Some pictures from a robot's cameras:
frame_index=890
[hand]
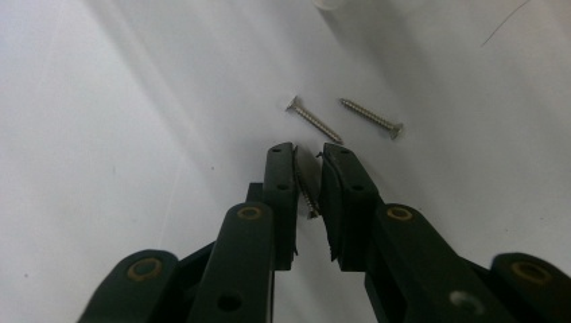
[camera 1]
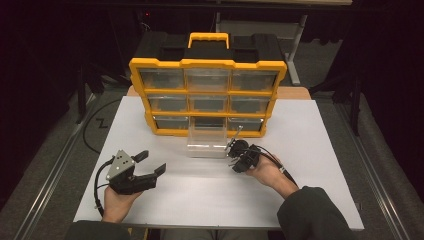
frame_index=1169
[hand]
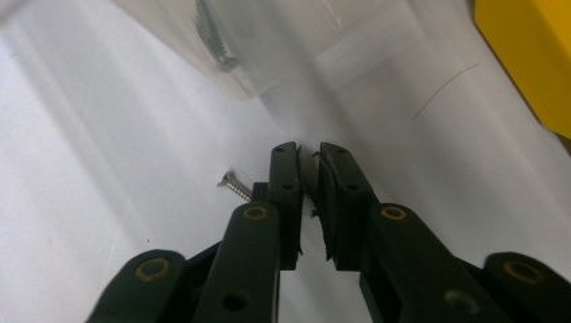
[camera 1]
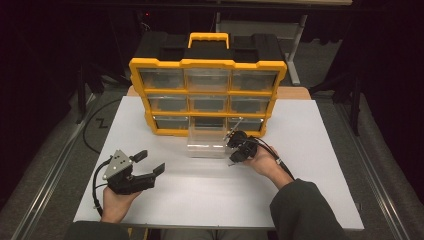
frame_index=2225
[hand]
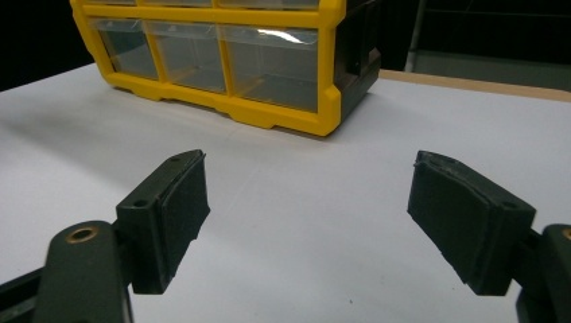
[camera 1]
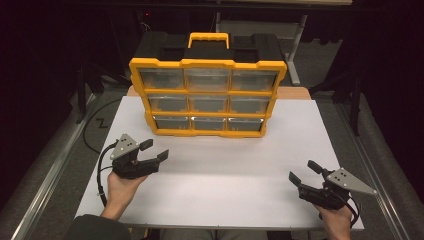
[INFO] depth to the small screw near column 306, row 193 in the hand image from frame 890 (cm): 11
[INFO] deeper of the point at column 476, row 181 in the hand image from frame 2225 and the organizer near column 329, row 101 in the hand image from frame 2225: organizer near column 329, row 101 in the hand image from frame 2225
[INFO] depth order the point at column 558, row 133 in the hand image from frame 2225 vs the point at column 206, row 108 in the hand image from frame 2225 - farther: point at column 206, row 108 in the hand image from frame 2225
